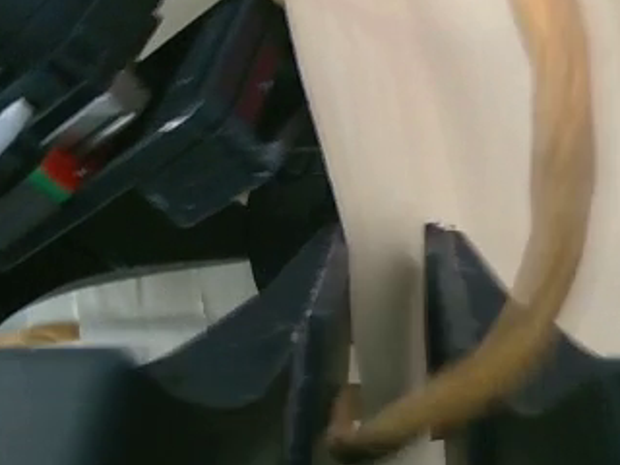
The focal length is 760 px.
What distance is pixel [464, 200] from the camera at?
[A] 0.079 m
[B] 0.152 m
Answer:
B
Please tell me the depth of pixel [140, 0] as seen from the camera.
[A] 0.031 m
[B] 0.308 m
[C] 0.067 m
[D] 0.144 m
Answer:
D
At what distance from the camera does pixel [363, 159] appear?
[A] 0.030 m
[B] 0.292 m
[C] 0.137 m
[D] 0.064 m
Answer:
C
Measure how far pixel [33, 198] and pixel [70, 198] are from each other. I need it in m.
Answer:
0.006 m
